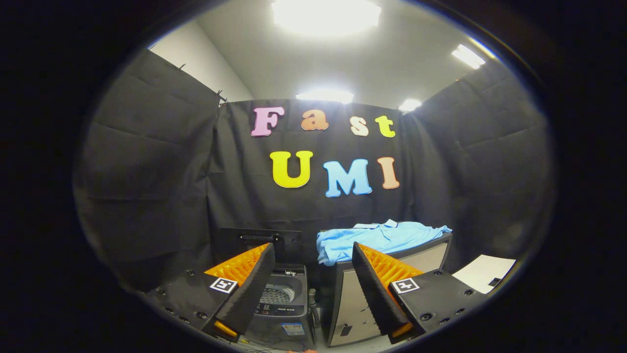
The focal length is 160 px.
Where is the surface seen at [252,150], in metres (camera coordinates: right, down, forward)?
(-0.480, -0.282, 1.112)

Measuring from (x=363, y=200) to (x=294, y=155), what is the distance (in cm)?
65.6

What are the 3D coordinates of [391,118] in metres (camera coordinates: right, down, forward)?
(0.778, -0.775, 1.418)

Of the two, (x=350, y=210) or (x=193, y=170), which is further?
(x=350, y=210)

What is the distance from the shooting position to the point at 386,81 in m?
2.133

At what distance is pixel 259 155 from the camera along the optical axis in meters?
1.131

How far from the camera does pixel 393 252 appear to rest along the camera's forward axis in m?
0.330

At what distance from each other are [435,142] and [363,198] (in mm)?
878

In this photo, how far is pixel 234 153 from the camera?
3.453ft

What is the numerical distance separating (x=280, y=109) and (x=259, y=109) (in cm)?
19.0

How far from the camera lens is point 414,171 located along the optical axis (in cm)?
123.6

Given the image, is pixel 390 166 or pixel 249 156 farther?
pixel 390 166

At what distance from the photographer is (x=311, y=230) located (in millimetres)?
1097

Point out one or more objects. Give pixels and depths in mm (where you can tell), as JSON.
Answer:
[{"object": "white sheet", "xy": [482, 272]}, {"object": "small grey top-loading washing machine", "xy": [283, 299], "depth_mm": 481}, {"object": "light blue shirt", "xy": [376, 239], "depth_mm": 406}, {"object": "pale cabinet", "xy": [421, 257], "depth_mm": 318}]

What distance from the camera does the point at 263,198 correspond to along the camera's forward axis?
1087 mm

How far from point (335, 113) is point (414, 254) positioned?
4.571 feet

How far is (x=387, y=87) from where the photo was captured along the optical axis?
231.8 centimetres

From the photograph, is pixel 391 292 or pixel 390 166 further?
pixel 390 166
